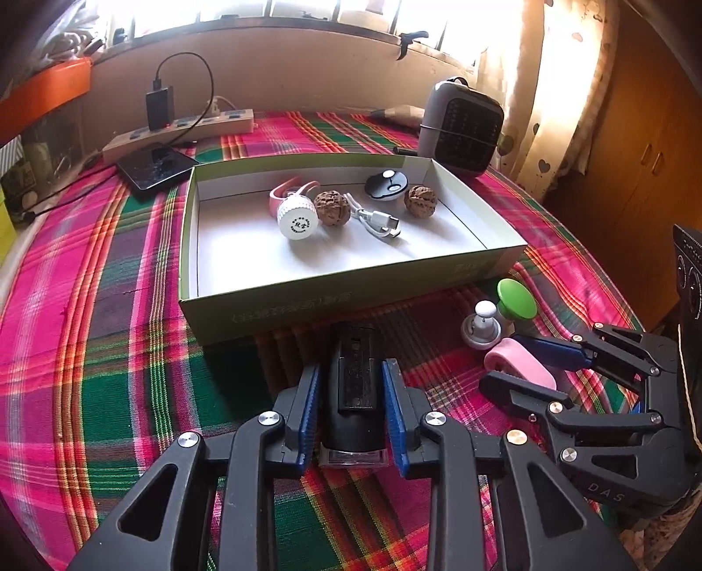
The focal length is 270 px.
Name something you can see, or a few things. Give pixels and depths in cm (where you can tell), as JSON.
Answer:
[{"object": "grey heater", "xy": [461, 125], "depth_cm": 27.4}, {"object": "phone", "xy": [156, 169], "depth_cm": 21.2}, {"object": "black-and-white disc", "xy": [387, 185], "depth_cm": 22.9}, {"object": "white cable", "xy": [377, 220]}, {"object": "pink strap", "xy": [276, 196], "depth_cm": 18.4}, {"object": "shallow green box", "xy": [281, 308], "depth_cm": 12.3}]

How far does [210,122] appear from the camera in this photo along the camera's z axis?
29.1 centimetres

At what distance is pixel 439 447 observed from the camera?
2.67 inches

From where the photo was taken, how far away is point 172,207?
0.184 m

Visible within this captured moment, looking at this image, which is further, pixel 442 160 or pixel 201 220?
pixel 442 160

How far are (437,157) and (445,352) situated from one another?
27.6 cm

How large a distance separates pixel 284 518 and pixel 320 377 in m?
0.065

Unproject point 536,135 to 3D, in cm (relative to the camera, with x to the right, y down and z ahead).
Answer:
(60.6, -53.4, 60.8)

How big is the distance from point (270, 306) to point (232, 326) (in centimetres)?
2.1

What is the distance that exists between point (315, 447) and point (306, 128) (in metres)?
0.434

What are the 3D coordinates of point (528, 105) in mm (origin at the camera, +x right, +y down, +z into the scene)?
(362, -395, 356)

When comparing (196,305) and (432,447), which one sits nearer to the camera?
(432,447)

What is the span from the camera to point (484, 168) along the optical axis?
1.064 ft

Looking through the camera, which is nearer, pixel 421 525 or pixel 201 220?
pixel 421 525

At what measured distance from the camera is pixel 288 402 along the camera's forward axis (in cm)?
8.9

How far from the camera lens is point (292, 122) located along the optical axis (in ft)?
1.269

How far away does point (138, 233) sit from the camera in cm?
16.3

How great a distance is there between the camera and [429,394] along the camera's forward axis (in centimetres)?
13.0
